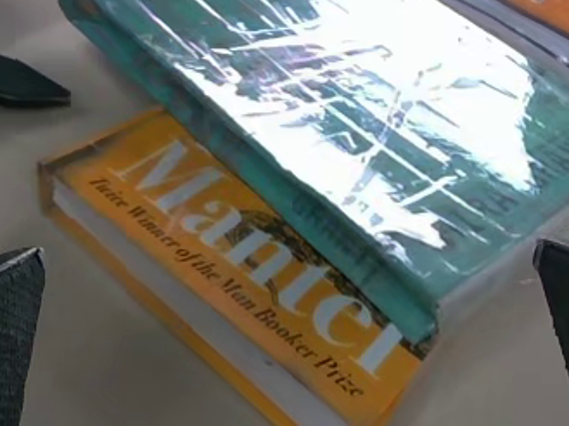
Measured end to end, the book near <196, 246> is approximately 14.9 centimeters.
